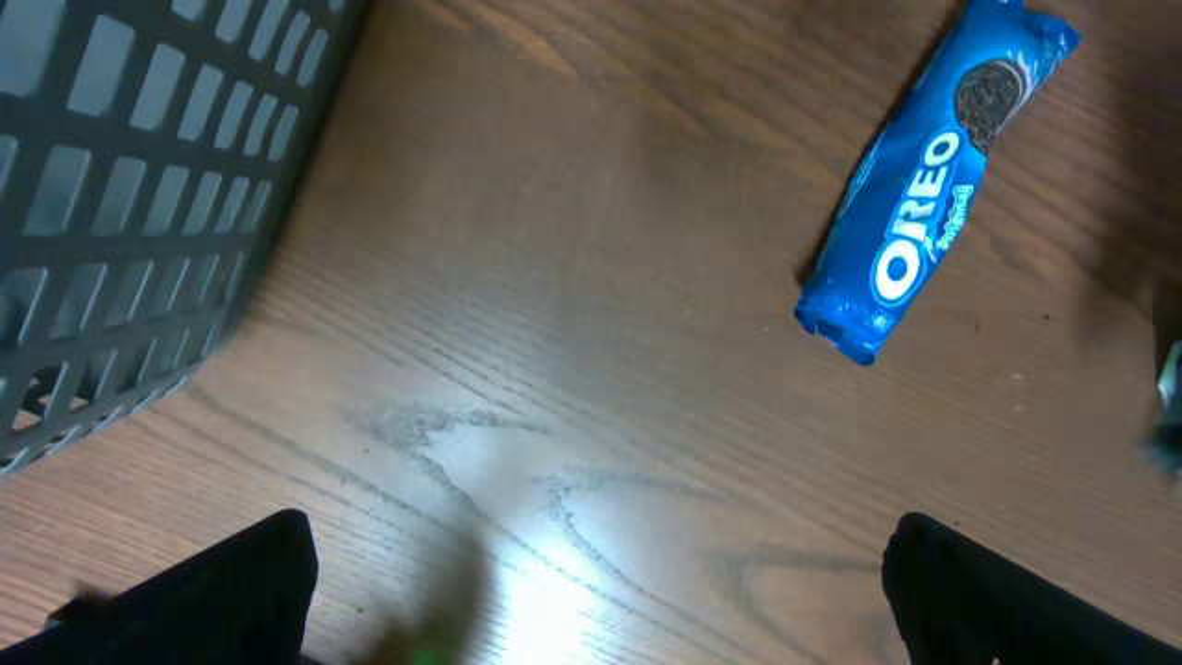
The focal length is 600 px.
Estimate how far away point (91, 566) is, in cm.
35.3
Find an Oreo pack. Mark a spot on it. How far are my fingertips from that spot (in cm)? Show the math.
Where the fingertips would meet: at (588, 546), depth ≈ 9.5 cm
Oreo pack: at (913, 187), depth ≈ 29.2 cm
Forward = object depth − fingertip depth = 29.2 − 9.5 = 19.7 cm
Right of the fingertips ≈ 15.7 cm
Down from the fingertips ≈ -10.6 cm
Straight-line distance = √(forward² + right² + down²) = √(19.7² + 15.7² + (-10.6)²) = 27.3 cm
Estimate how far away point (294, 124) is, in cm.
27.8
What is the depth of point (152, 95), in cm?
17.8
